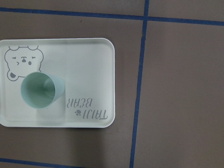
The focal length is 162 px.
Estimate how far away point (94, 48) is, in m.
0.402
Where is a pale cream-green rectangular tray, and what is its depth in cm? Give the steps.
Location: (90, 70)
Endpoints: (57, 39), (57, 127)
Apparent span = 127 - 39 = 88 px
Actual span ≈ 22.3 cm
Distance from the camera = focal length · actual span / apparent span = 162 · 22.3 / 88 = 41.1 cm
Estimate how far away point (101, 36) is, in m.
0.402
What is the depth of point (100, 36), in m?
0.402
